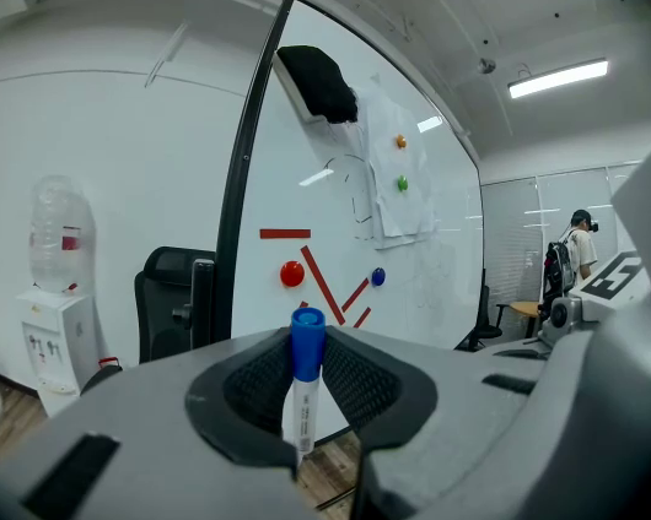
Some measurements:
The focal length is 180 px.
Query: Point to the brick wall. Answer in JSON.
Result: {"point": null}
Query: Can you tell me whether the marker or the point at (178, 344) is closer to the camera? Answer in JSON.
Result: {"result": "marker"}
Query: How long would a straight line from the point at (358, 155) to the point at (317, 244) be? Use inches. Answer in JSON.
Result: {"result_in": 6.4}
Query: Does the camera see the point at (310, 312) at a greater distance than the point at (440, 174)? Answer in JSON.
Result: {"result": false}
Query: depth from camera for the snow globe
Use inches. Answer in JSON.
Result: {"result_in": null}
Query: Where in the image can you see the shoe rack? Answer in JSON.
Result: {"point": null}
